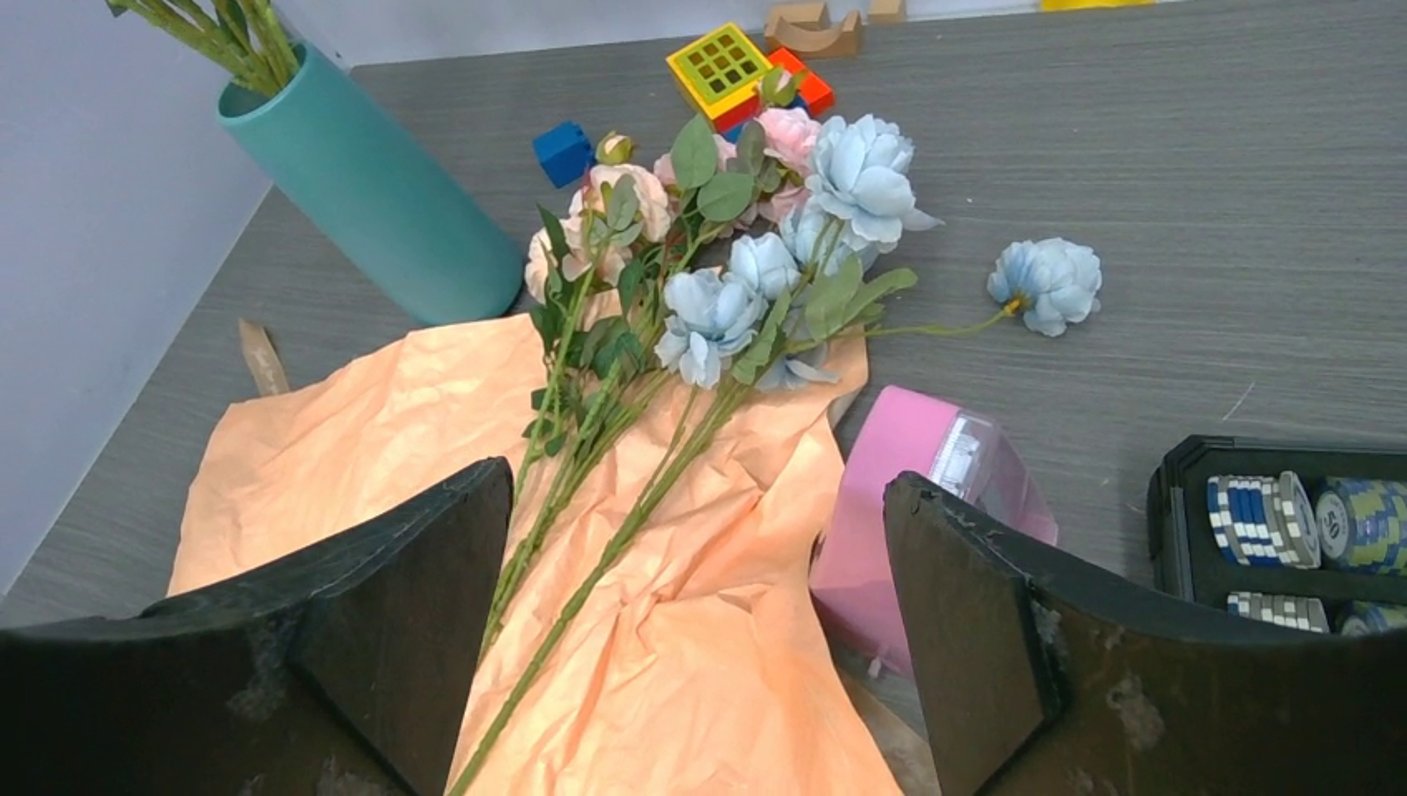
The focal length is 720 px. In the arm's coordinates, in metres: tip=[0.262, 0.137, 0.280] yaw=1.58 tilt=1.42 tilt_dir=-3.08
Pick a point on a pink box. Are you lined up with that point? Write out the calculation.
Pink box: pixel (929, 438)
Where the gripper would land if lowered straight down: (867, 683)
Offset right in the picture: about 0.049 m
Offset up in the picture: about 0.036 m
Picture right, in the arm's axes = (cos(yaw), sin(yaw)) = (cos(1.58), sin(1.58)) = (-0.009, 1.000)
Picture up, in the arm's axes = (-sin(yaw), cos(yaw)) = (-1.000, -0.009)
Move = offset right * picture right + offset up * picture up = 0.049 * (-0.009, 1.000) + 0.036 * (-1.000, -0.009) = (-0.036, 0.049) m
Goal = tip + move = (0.262, 0.137) + (-0.036, 0.049) = (0.226, 0.186) m
Distance to move = sqrt((-0.036)^2 + 0.049^2) = 0.061 m
Lined up (within 0.02 m)? 0.061 >= 0.02, so no
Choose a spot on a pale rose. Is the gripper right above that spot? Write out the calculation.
Pale rose: pixel (603, 174)
Where the gripper would land if lowered straight down: (867, 683)
Offset right in the picture: about -0.139 m
Offset up in the picture: about 0.334 m
Picture right, in the arm's axes = (cos(yaw), sin(yaw)) = (cos(1.58), sin(1.58)) = (-0.009, 1.000)
Picture up, in the arm's axes = (-sin(yaw), cos(yaw)) = (-1.000, -0.009)
Move = offset right * picture right + offset up * picture up = -0.139 * (-0.009, 1.000) + 0.334 * (-1.000, -0.009) = (-0.333, -0.142) m
Goal = tip + move = (0.262, 0.137) + (-0.333, -0.142) = (-0.071, -0.005) m
Distance to move = sqrt((-0.333)^2 + (-0.142)^2) = 0.362 m
Lined up (within 0.02 m)? 0.362 >= 0.02, so no
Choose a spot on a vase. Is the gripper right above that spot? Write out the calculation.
Vase: pixel (339, 156)
Where the gripper would land if lowered straight down: (867, 683)
Offset right in the picture: about -0.257 m
Offset up in the picture: about 0.280 m
Picture right, in the arm's axes = (cos(yaw), sin(yaw)) = (cos(1.58), sin(1.58)) = (-0.009, 1.000)
Picture up, in the arm's axes = (-sin(yaw), cos(yaw)) = (-1.000, -0.009)
Move = offset right * picture right + offset up * picture up = -0.257 * (-0.009, 1.000) + 0.280 * (-1.000, -0.009) = (-0.278, -0.260) m
Goal = tip + move = (0.262, 0.137) + (-0.278, -0.260) = (-0.016, -0.123) m
Distance to move = sqrt((-0.278)^2 + (-0.260)^2) = 0.381 m
Lined up (within 0.02 m)? 0.381 >= 0.02, so no
